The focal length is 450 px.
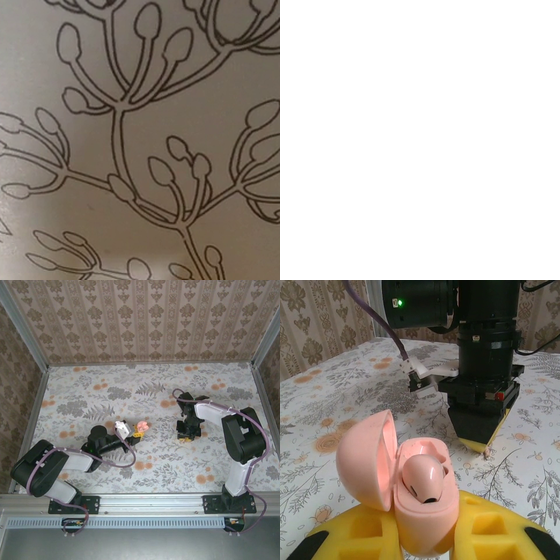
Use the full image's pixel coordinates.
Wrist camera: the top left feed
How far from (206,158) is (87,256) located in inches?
1.14

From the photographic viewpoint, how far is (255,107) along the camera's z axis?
6.6 centimetres

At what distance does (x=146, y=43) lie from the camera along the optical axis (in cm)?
6.3

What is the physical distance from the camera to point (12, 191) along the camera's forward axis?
76mm

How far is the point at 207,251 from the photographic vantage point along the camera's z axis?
3.07 inches

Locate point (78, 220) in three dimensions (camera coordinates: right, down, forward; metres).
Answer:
(-0.011, 0.014, 0.077)

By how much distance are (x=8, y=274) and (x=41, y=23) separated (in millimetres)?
49

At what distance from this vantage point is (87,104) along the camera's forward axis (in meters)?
0.068

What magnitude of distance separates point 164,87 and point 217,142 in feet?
0.039

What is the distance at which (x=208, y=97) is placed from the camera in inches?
2.59

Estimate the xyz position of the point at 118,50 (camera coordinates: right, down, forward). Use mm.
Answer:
(-3, -12, 64)

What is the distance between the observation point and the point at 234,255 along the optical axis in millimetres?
78

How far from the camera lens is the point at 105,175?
0.073m
